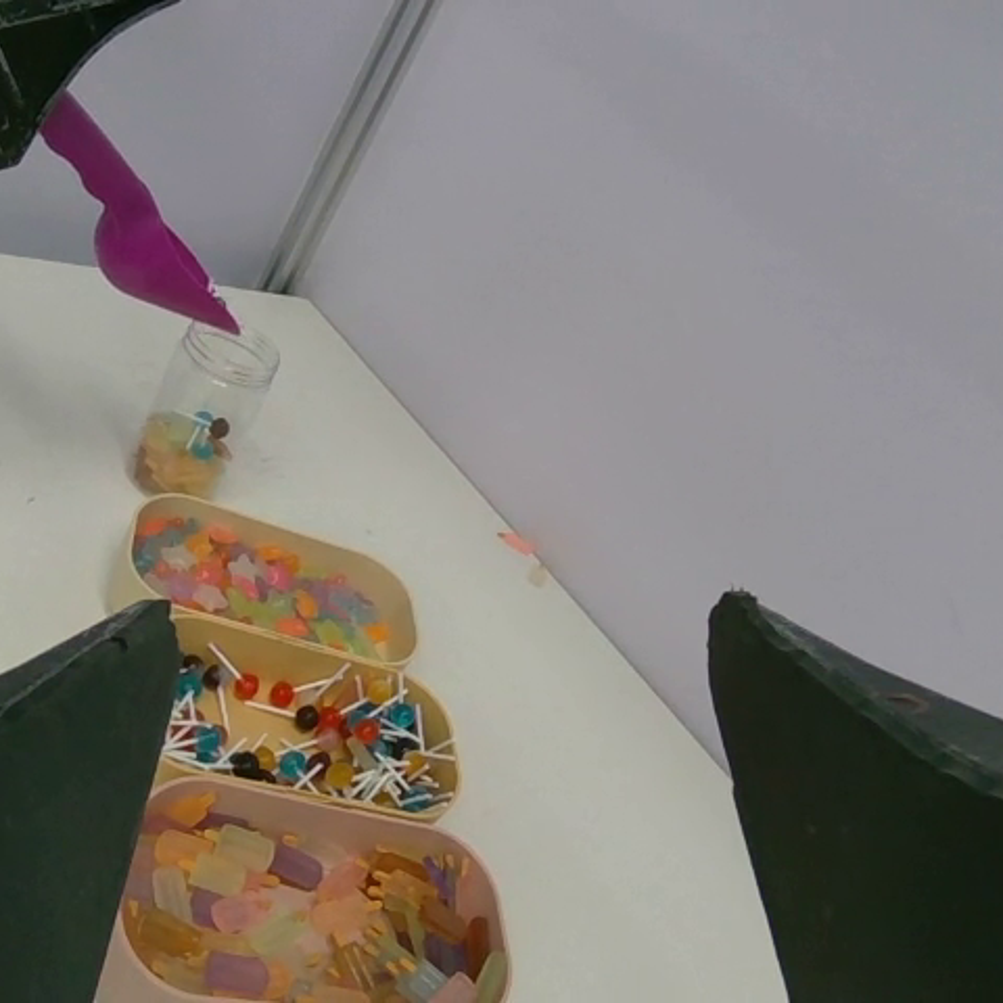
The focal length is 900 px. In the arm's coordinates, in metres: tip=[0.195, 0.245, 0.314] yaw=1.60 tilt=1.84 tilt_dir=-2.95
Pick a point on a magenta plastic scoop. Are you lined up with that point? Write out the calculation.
Magenta plastic scoop: pixel (149, 262)
Spot straight below the gripper: below the image
Error right in the image ≈ -0.114 m
Error up in the image ≈ 0.360 m
Image right, in the arm's axes = (cos(yaw), sin(yaw)) = (cos(1.60), sin(1.60)) = (-0.029, 1.000)
Image up, in the arm's axes = (-sin(yaw), cos(yaw)) = (-1.000, -0.029)
Move = error right * image right + error up * image up = -0.114 * (-0.029, 1.000) + 0.360 * (-1.000, -0.029) = (-0.357, -0.124) m
New position = tip + move = (0.195, 0.245) + (-0.357, -0.124) = (-0.162, 0.121) m
Length of the move = sqrt((-0.357)^2 + (-0.124)^2) = 0.378 m
Lined up (within 0.02 m)? 0.378 >= 0.02, so no
